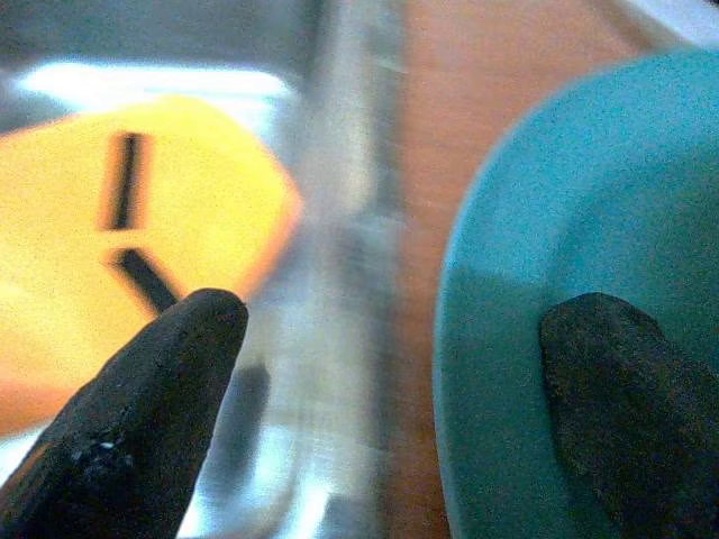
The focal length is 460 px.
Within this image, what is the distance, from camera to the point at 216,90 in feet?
1.300

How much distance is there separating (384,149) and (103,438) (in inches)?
5.43

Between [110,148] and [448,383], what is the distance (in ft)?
0.968

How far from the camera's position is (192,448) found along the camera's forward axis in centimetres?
7.4

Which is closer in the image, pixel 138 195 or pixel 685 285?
pixel 685 285

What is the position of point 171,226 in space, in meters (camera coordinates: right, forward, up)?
(-0.112, 0.269, 0.024)

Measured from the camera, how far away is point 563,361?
86 mm

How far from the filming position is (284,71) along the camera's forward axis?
379 mm

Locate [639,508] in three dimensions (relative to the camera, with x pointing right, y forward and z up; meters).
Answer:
(0.040, 0.064, -0.034)

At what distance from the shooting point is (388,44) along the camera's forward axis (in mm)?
215

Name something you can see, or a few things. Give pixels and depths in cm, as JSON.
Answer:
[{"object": "teal plate", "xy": [595, 230], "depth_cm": 11.2}]

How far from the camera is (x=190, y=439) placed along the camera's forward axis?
7.4 cm

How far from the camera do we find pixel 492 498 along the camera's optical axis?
0.077 meters

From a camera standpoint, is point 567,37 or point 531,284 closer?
point 531,284

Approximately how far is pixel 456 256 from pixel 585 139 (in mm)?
53

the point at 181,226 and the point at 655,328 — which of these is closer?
the point at 655,328

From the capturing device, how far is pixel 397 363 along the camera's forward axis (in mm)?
123

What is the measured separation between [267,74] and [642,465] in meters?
0.395
